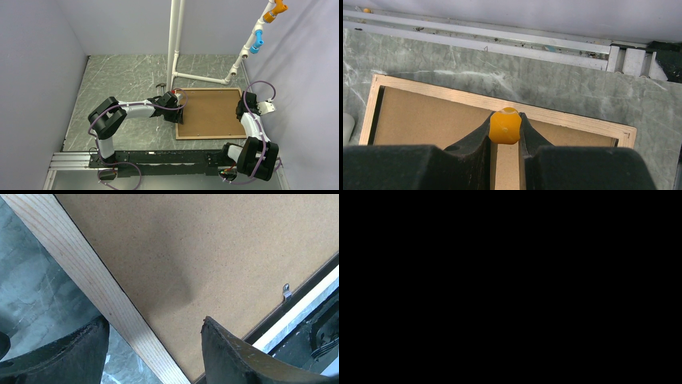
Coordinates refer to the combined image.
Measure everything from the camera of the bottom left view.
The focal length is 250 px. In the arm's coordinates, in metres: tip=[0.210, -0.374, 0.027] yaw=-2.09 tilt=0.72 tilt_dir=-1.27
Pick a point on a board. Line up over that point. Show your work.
Board: at (221, 223)
Going straight down, the gripper lands at: (150, 317)
Offset right in the image ≈ 0.047 m
Offset up in the image ≈ 0.052 m
Image right, in the arm's axes = (cos(yaw), sin(yaw)) = (cos(-2.09), sin(-2.09)) = (-0.496, -0.868)
Image up, in the arm's axes = (-sin(yaw), cos(yaw)) = (0.868, -0.496)
Move = offset right · image right + offset up · image up = 0.047 · (-0.496, -0.868) + 0.052 · (0.868, -0.496) = (0.022, -0.067) m
Goal = tip + move = (0.210, -0.374) + (0.022, -0.067) = (0.232, -0.441) m
Length of the move = √(0.022² + (-0.067)²) = 0.071 m
Lined up before the move (within 0.02 m)? 0.071 ≥ 0.02, so no
